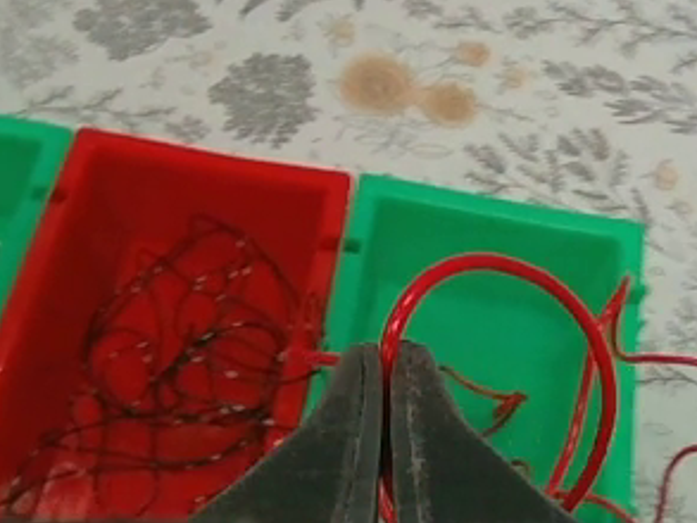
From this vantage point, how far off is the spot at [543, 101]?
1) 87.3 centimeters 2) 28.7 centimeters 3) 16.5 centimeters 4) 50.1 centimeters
4
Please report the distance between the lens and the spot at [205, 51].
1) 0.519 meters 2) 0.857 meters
1
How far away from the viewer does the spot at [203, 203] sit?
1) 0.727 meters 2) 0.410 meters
2
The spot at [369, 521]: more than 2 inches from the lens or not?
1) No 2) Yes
2
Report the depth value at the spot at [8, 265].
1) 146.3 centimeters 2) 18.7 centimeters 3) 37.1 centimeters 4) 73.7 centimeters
3
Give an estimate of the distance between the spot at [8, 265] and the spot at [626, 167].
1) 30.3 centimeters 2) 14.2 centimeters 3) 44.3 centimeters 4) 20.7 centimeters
1
